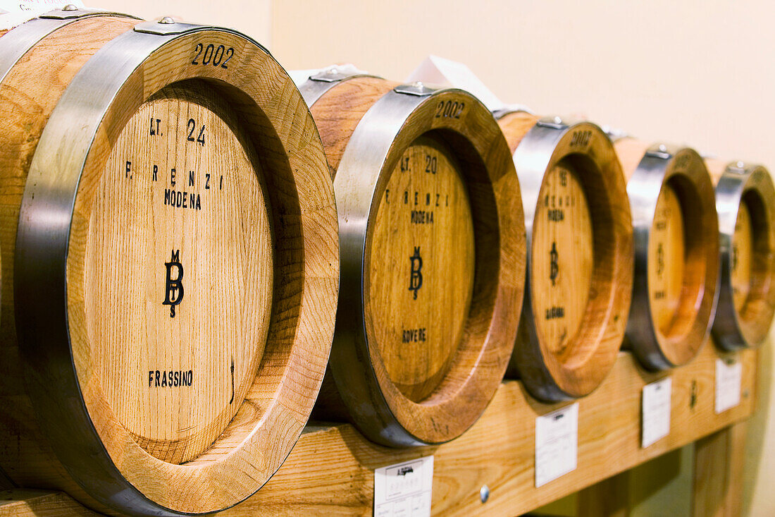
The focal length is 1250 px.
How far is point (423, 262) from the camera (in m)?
1.080
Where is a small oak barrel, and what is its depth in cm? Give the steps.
Pixel: (418, 257)
Opposite edges: (409, 87), (428, 441)
Size in the image = sqrt((428 - 409)^2 + (441 - 87)^2) = 355 px
Real size ≈ 30.2 cm
Distance from the camera = focal length * real size / size in the image = 1250 * 30.2 / 355 = 106.3 cm
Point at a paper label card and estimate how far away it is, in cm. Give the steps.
Pixel: (556, 443)
Opposite edges: (544, 484), (566, 406)
Size in the image = sqrt((566 - 544)^2 + (484 - 406)^2) = 81 px
Real size ≈ 8.5 cm
Distance from the camera = focal length * real size / size in the image = 1250 * 8.5 / 81 = 131.2 cm
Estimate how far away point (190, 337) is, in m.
0.865
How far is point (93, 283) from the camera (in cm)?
79.8
